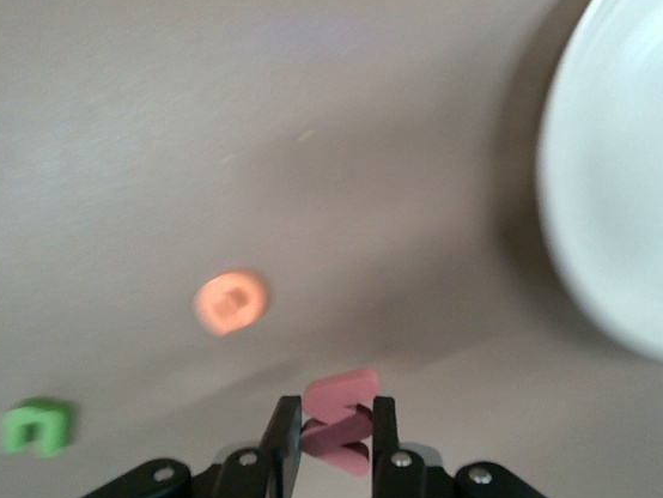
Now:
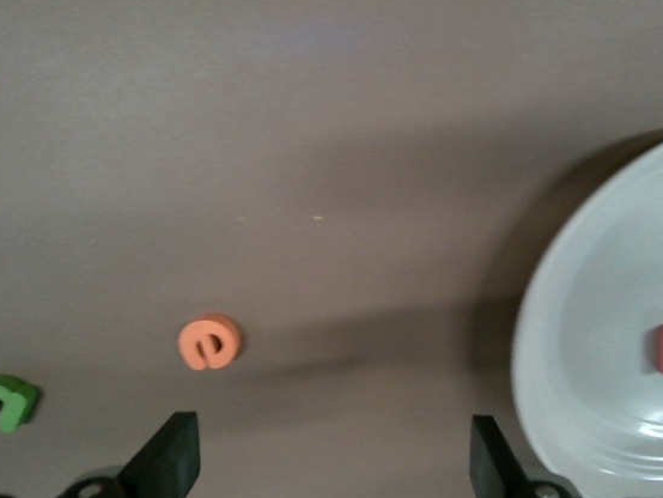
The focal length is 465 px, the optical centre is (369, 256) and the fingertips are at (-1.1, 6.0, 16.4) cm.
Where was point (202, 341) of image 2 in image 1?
[225, 298]
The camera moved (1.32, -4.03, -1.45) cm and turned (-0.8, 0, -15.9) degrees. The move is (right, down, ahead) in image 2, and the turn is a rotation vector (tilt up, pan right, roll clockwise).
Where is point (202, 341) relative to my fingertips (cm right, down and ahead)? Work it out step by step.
Match in image 1: (225, 298)
Lens distortion: small
Without the rotation = (225, 298) rotated by (0.8, 0, 15.9) degrees = (220, 251)
Disparity in y = 251 - 341 = -90 px
Pixels from centre = 251 - 256 = -5 px
Depth = (focal length · move down - pixels from centre · move ahead) / disparity = (465 · (-4.03) - (-5) · (-1.45)) / (-90) = (-1873.95 - 7.25) / (-90) = -1881.2 / (-90) = 20.9 cm
Right of the camera = (x - centre x) · depth / focal length = (202 - 369) · 20.9 / 465 = -7.5 cm
Down from the camera = (y - centre y) · depth / focal length = (341 - 256) · 20.9 / 465 = 3.8 cm
From the fingertips = (right, down, depth) - fingertips = (-7.5, 3.8, 20.9) - (-1.1, 6.0, 16.4) = (-6.4, -2.2, 4.5) cm
Would the fingertips close on that exact spot? no
